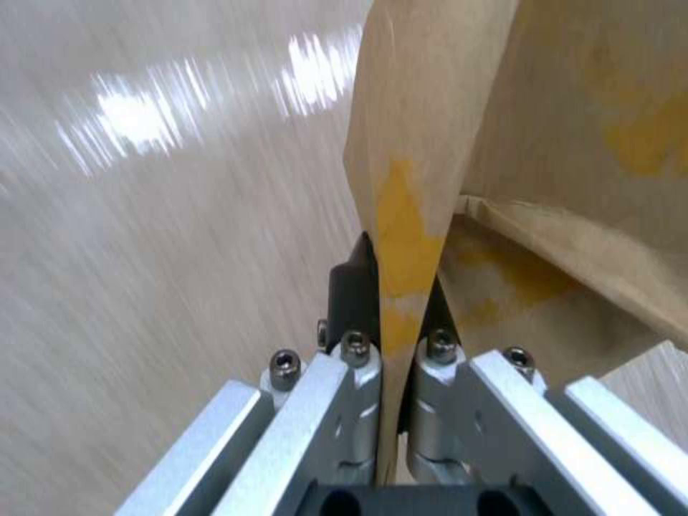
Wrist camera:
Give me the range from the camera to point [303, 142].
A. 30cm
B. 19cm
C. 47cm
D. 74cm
A
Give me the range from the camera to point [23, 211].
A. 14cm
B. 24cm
B
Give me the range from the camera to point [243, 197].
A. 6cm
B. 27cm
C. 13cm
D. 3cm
B
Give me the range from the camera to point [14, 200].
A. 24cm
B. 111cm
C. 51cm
A
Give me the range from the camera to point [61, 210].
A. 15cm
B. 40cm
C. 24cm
C
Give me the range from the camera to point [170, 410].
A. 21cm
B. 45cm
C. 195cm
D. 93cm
A
